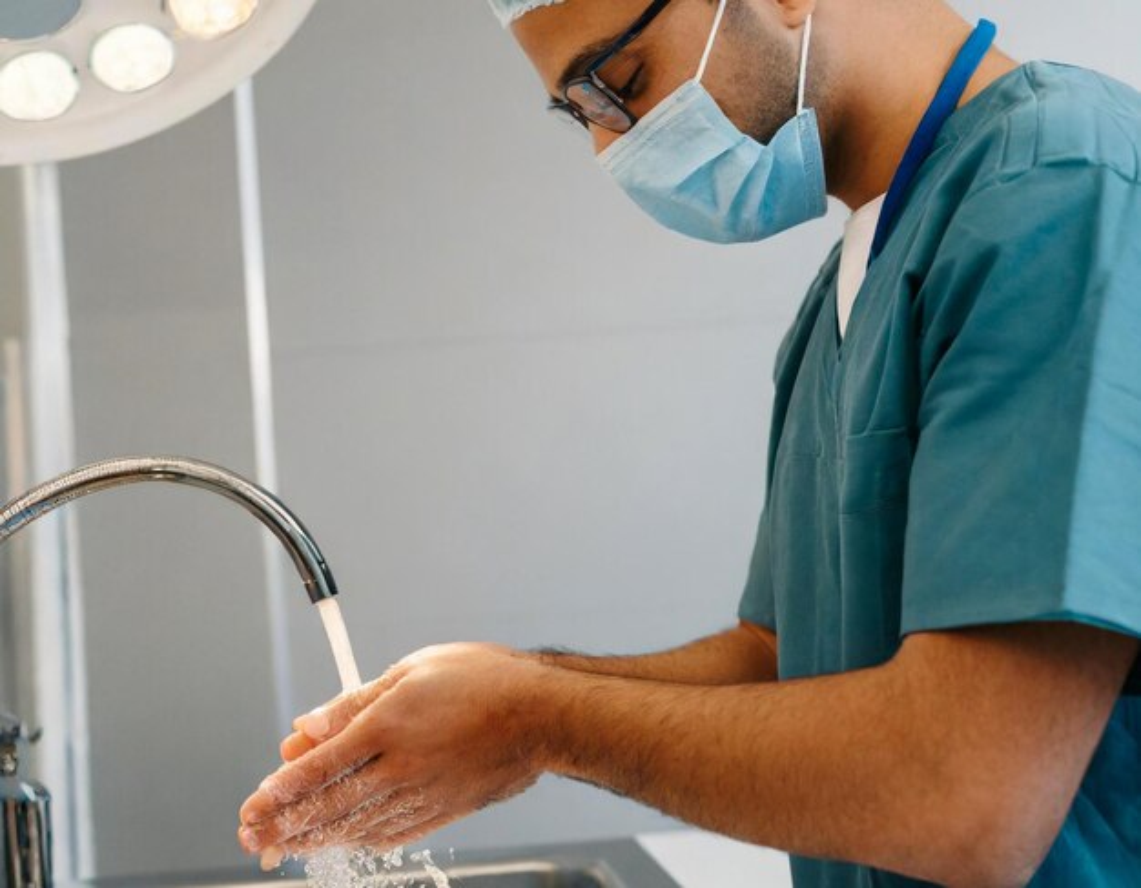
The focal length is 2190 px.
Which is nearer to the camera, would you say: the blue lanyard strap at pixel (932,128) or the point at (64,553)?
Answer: The blue lanyard strap at pixel (932,128), it seems.
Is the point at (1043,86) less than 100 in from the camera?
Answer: Yep
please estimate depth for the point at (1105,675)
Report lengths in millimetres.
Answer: The point at (1105,675) sits about 1110 mm away.
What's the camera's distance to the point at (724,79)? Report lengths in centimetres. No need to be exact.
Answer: That's 135 cm.
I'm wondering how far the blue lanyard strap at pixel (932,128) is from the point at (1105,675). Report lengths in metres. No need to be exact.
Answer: About 0.36 m.
